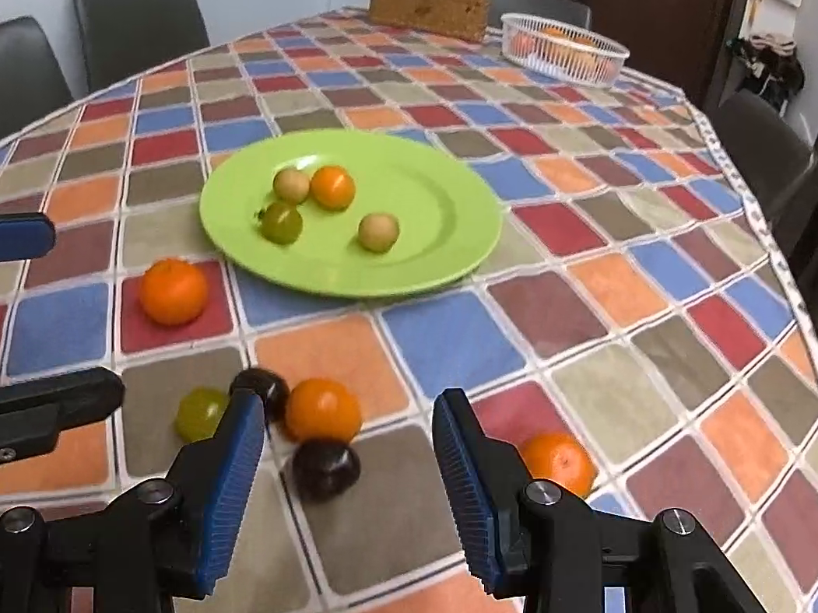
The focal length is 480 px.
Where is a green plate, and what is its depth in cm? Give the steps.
Pixel: (443, 195)
Opposite edges: (199, 198), (502, 230)
Size in pixels = sqrt((502 - 199)^2 + (230 - 198)^2) = 305 px
Physical size: about 21.8 cm
Distance from the camera = focal length * physical size / size in pixels = 480 * 21.8 / 305 = 34.3 cm
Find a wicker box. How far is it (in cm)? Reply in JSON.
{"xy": [429, 8], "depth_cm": 89.5}
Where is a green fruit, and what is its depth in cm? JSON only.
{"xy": [199, 413], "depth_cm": 19.9}
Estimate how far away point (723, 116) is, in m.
0.65
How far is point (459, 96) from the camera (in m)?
0.60
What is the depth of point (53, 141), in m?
0.46
